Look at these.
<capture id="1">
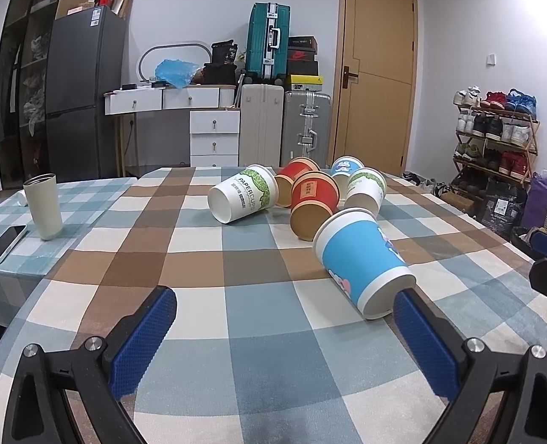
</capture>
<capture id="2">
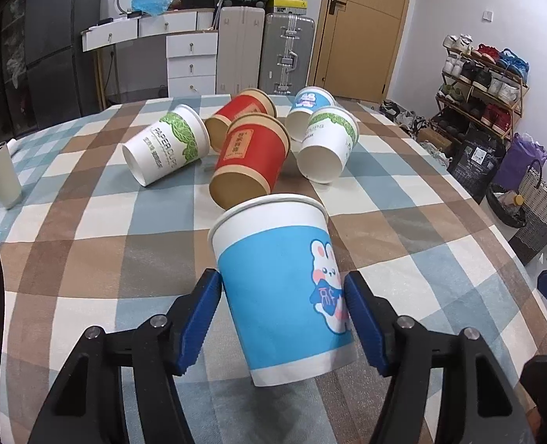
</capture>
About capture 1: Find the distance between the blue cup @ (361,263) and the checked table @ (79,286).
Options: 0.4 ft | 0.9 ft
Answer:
0.9 ft
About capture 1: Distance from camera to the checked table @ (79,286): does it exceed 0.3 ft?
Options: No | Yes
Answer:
Yes
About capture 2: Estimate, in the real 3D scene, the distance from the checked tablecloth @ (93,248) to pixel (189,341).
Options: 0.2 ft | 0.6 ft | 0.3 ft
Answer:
0.6 ft
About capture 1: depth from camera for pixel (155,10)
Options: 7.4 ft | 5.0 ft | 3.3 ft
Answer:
5.0 ft
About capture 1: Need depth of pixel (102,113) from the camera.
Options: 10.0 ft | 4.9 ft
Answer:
4.9 ft
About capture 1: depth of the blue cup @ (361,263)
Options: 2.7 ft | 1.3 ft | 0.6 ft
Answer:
0.6 ft
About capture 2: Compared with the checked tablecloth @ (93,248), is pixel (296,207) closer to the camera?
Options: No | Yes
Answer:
Yes
